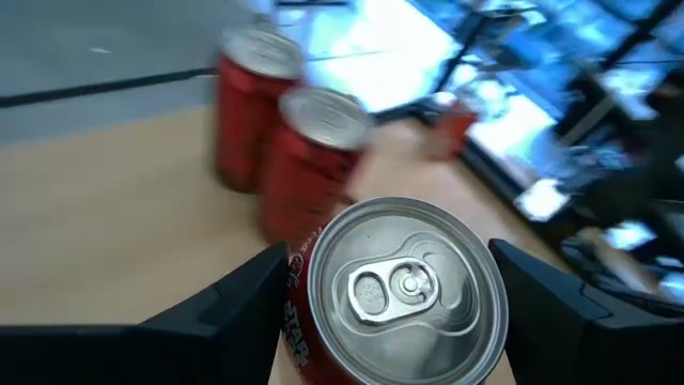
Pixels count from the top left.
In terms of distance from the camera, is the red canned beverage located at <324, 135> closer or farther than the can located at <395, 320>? farther
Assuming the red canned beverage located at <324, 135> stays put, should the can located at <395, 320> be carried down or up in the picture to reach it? up
